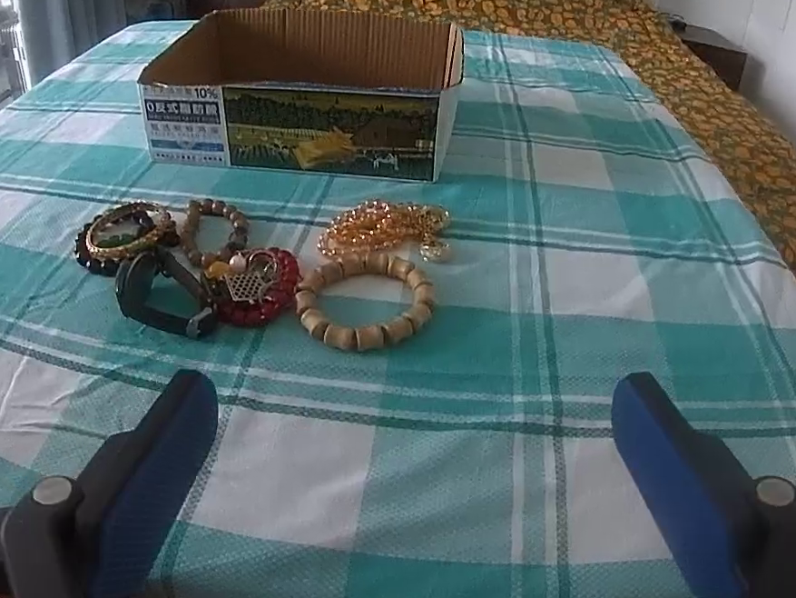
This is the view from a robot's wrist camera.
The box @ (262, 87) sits 17 inches from the camera.
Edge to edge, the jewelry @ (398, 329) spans 3 inches.
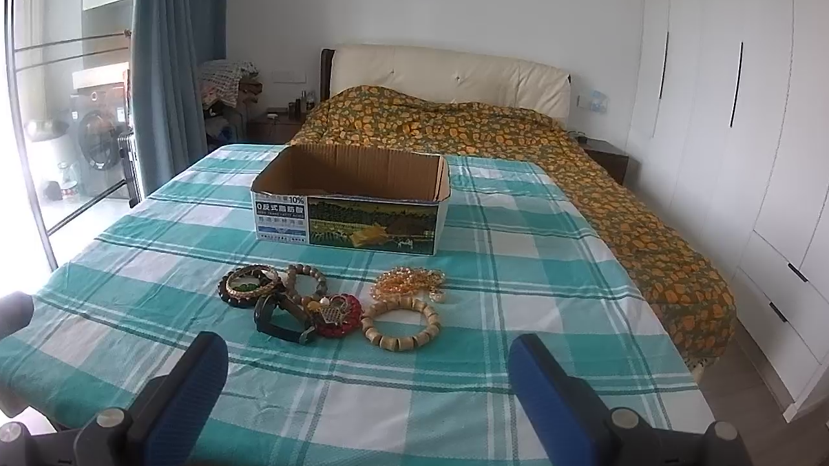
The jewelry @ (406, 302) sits 18 inches from the camera.
